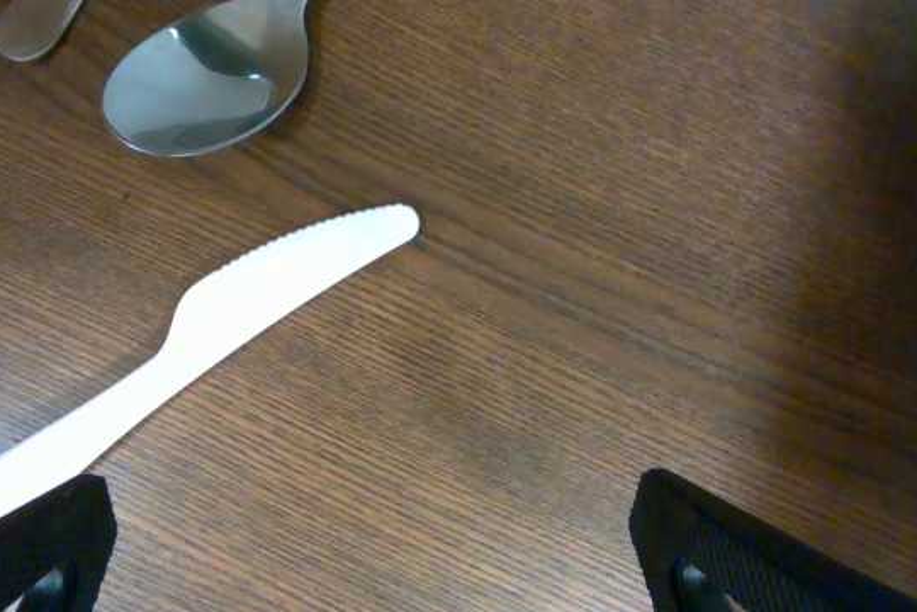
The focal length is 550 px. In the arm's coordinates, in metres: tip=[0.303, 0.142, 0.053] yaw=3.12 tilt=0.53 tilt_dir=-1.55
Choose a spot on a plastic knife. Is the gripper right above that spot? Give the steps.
Plastic knife: pixel (172, 368)
Going straight down, the gripper lands at: (380, 440)
Gap right in the image: about -0.060 m
Gap up in the image: about 0.021 m
Image right, in the arm's axes = (cos(yaw), sin(yaw)) = (cos(3.12), sin(3.12)) = (-1.000, 0.022)
Image up, in the arm's axes = (-sin(yaw), cos(yaw)) = (-0.022, -1.000)
Move = gap right * image right + gap up * image up = -0.060 * (-1.000, 0.022) + 0.021 * (-0.022, -1.000) = (0.060, -0.022) m
Target = tip + move = (0.303, 0.142) + (0.060, -0.022) = (0.363, 0.120) m
Distance to move = sqrt(0.060^2 + (-0.022)^2) = 0.064 m
Lined up (within 0.02 m)? 0.064 >= 0.02, so no
